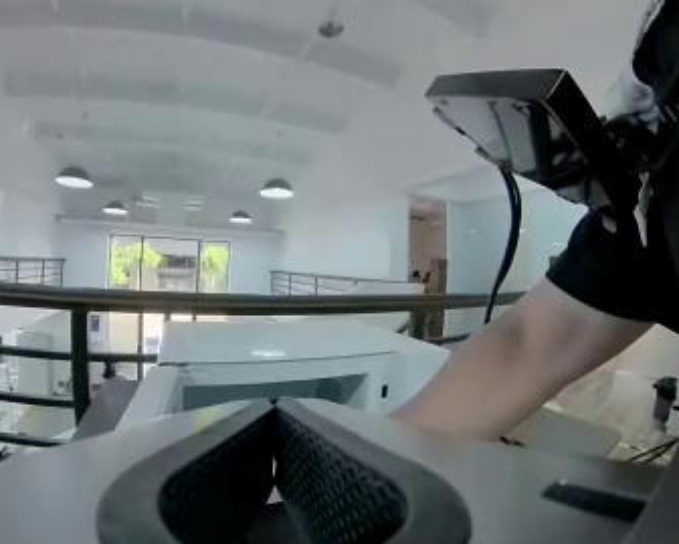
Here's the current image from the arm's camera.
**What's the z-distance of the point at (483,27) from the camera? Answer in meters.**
About 2.68 metres.

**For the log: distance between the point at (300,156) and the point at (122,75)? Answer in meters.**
About 3.37 metres.

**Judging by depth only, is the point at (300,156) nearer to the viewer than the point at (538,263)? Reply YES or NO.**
NO.

